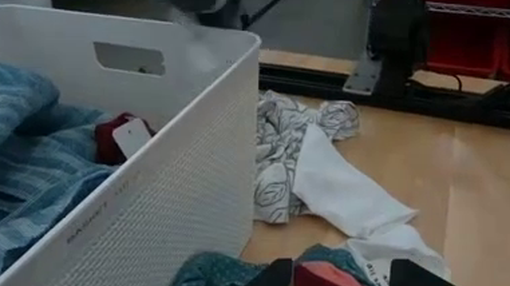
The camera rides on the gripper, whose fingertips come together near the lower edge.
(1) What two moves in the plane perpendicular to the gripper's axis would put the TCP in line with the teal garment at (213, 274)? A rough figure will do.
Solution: It's 8 cm to the left and 11 cm down in the gripper's frame.
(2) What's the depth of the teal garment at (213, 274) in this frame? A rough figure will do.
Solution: Depth: 33 cm.
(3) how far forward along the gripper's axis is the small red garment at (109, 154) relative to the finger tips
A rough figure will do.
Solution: Something like 24 cm.
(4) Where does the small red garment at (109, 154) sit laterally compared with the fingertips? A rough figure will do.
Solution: Best guess: 17 cm to the left.
